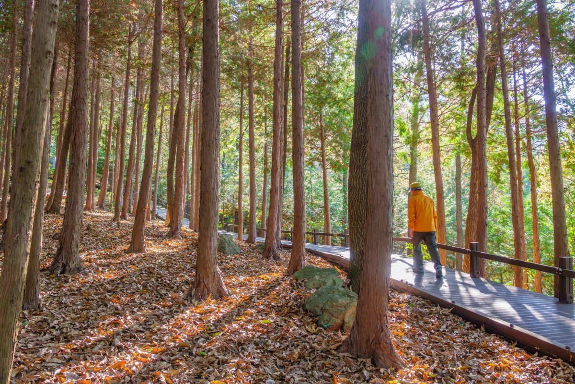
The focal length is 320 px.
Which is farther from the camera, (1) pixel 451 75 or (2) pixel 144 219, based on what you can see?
(1) pixel 451 75

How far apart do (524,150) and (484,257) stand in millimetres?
6923

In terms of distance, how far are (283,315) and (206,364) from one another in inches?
82.5

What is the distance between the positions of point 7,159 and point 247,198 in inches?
846

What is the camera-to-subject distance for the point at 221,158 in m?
39.9

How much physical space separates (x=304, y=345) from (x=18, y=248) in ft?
12.1

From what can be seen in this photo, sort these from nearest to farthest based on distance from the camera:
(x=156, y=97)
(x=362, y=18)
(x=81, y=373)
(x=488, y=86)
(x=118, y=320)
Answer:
(x=81, y=373) < (x=118, y=320) < (x=362, y=18) < (x=156, y=97) < (x=488, y=86)

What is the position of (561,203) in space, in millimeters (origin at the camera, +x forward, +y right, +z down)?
(7023, 5945, 244)

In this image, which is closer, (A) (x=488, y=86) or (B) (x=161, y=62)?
(A) (x=488, y=86)

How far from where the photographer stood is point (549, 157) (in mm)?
7125

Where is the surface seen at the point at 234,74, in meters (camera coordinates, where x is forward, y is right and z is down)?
(16.41, -2.70, -5.96)

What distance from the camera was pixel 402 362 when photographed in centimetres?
413

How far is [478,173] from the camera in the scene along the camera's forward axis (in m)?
9.33

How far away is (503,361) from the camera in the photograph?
4.31 m

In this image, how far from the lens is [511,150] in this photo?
10.3 meters

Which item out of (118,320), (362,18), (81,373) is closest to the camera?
(81,373)

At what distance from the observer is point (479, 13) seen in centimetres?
891

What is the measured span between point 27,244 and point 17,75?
19.9 metres

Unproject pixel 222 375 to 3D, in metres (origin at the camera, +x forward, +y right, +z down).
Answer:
(3.80, -0.76, 2.15)

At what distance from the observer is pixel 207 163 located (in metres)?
6.36

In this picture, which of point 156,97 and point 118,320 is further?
point 156,97

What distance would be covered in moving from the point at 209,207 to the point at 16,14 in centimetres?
972

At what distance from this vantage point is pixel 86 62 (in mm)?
7199
